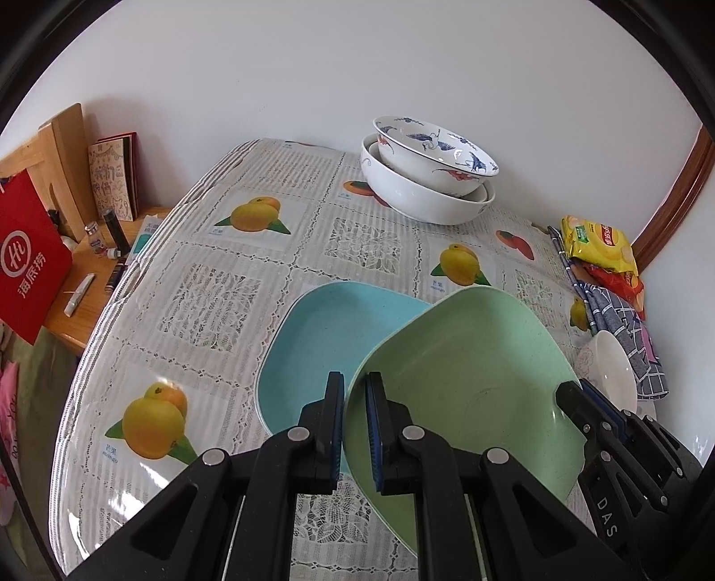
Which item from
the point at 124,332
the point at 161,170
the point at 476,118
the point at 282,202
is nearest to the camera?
the point at 124,332

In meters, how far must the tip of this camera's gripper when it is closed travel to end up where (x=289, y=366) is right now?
0.08

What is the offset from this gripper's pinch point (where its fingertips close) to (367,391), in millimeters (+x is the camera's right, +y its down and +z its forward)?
(6, -3, -24)

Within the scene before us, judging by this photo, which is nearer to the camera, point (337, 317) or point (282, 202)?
point (337, 317)

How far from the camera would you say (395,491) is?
6.6cm

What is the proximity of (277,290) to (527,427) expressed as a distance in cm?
22.4

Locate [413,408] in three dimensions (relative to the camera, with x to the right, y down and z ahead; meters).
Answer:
(0.031, 0.050, 0.134)

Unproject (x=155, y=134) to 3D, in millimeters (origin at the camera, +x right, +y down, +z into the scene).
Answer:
(-414, -371, 373)

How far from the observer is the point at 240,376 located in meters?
0.19

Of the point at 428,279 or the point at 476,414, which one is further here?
the point at 428,279

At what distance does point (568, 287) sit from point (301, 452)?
0.49 meters

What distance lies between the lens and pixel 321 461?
70mm

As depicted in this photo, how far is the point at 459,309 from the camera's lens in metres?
0.15

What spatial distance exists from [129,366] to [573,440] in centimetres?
33.0

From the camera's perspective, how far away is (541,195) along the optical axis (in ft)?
1.41

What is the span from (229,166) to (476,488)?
0.44 meters

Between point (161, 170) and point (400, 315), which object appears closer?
point (400, 315)

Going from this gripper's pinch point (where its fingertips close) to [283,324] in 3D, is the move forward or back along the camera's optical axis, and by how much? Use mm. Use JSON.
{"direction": "forward", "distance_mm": 70}

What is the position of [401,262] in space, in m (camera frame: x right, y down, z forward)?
(0.052, -0.052, 0.291)

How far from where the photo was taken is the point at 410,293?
0.893 feet

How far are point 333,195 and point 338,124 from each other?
0.567 feet

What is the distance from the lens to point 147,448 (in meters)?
0.14

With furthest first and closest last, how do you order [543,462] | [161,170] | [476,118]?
[161,170]
[476,118]
[543,462]

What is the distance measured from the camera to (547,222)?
0.47 metres

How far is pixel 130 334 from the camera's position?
0.597ft

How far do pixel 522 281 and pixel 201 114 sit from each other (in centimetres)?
61.6

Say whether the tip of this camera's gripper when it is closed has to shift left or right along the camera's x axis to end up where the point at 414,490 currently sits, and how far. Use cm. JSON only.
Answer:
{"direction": "right", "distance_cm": 1.8}
